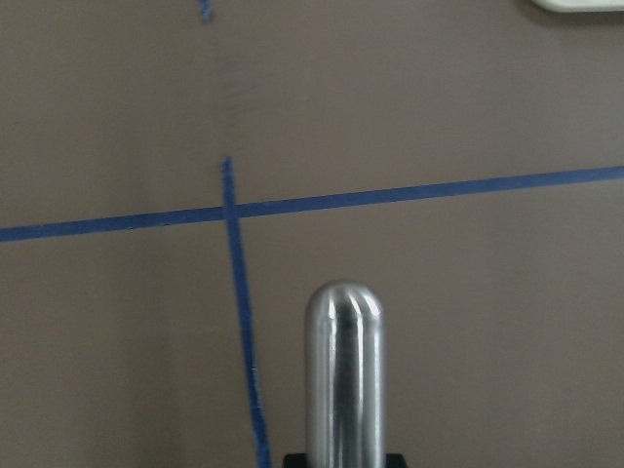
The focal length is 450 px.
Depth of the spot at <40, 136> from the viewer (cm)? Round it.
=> 31 cm
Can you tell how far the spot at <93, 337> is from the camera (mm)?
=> 305 mm
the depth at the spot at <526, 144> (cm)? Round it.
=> 33 cm
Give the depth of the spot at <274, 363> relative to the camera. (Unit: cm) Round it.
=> 31 cm
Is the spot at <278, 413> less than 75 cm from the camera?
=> Yep
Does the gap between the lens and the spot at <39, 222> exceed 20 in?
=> Nope
